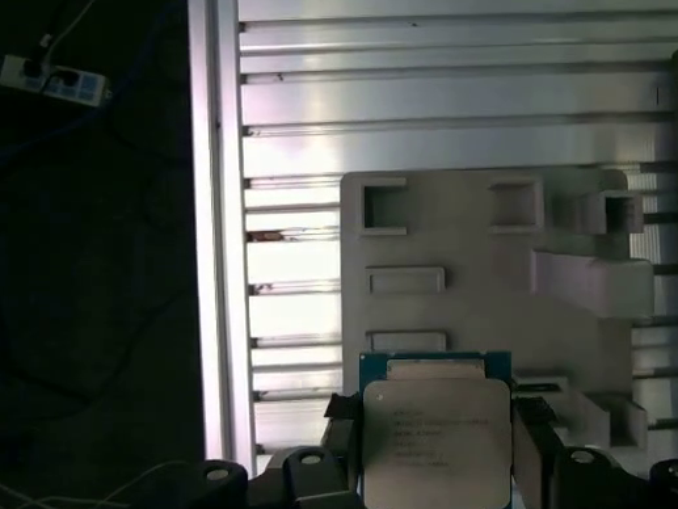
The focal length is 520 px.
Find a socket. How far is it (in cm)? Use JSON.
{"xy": [89, 91], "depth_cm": 118.4}
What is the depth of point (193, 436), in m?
1.188
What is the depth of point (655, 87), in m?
0.401
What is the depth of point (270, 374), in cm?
38.8
